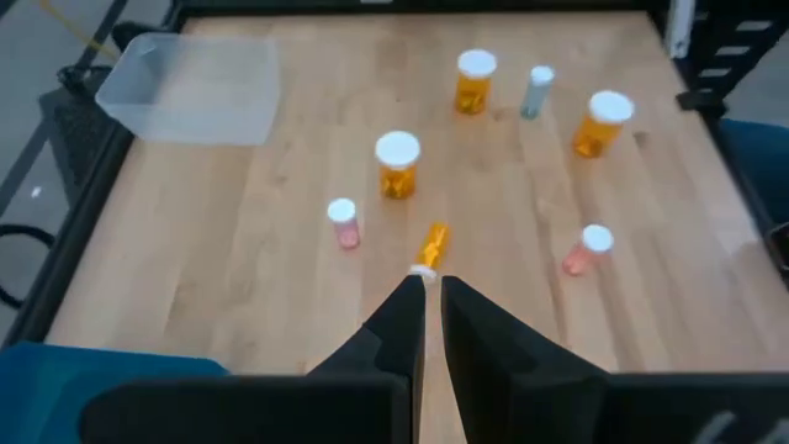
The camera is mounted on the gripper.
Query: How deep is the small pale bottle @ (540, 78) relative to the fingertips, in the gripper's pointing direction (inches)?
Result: About 15.4 in, forward only.
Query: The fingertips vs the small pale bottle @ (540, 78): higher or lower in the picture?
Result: The fingertips are lower in the picture.
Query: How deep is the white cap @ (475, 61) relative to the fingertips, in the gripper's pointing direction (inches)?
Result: About 16.0 in, forward only.
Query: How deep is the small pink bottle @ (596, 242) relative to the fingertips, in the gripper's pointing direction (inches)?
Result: About 9.0 in, forward only.
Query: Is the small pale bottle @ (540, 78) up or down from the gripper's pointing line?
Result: To aim directly at the small pale bottle @ (540, 78), the end effector must shift, in its own frame, up.
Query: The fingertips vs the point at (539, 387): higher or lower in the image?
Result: The fingertips are higher in the image.
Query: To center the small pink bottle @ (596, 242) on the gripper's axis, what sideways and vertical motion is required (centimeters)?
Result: Move 16.4 cm to the right and 7.8 cm down.
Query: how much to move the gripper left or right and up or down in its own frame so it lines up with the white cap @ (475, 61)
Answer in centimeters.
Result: Aligning the claw with the white cap @ (475, 61) in the gripper's frame takes 7.9 cm to the right and 7.8 cm up.
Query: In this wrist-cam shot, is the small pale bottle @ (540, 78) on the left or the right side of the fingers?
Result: Right!
